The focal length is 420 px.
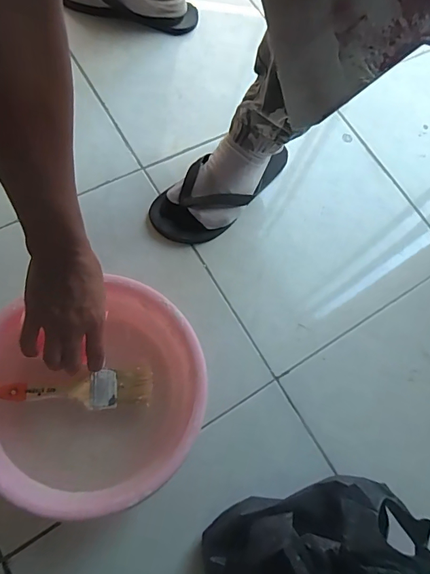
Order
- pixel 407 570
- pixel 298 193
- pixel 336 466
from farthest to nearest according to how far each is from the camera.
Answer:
1. pixel 298 193
2. pixel 336 466
3. pixel 407 570

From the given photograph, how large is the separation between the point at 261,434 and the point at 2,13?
21.67 inches

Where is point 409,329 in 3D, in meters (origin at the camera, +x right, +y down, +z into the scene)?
(0.315, 0.068, 0.681)

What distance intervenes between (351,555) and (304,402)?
195 mm

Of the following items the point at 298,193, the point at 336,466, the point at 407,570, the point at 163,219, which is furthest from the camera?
the point at 298,193

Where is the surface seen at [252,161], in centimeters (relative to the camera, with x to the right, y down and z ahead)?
(5.8, -19.6, 64.9)

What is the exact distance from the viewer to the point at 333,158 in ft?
2.572

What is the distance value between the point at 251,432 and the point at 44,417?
0.277 m

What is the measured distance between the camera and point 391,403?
0.643 m

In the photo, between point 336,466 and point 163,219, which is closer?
point 336,466

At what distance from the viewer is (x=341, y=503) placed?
1.641 feet

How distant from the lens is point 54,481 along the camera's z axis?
1.601ft

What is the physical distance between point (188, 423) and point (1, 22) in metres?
0.423

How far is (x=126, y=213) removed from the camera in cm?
66.6

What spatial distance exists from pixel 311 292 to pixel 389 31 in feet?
1.511

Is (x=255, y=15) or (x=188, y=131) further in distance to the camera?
(x=255, y=15)

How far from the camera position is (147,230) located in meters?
0.656

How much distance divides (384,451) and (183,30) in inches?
32.37

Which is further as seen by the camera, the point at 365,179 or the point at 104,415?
the point at 365,179

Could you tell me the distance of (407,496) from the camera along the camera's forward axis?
59.4 cm

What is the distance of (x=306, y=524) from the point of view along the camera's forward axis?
490mm

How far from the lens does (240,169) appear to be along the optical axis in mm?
646

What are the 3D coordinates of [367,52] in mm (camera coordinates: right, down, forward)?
(95, -147, 259)
